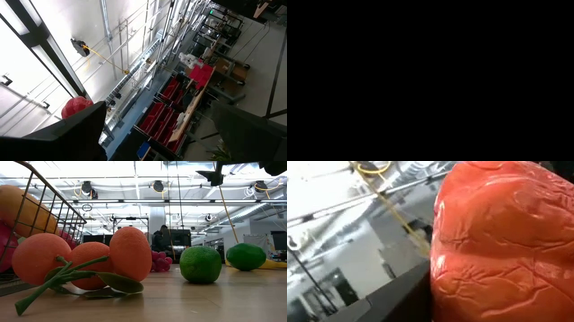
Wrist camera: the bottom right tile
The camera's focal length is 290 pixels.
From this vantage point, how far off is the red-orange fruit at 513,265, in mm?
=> 82
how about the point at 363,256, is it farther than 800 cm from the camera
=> No
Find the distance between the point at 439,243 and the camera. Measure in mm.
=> 95
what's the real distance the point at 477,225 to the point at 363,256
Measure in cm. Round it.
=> 593
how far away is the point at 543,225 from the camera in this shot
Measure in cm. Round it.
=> 8
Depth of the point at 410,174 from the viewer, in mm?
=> 4995
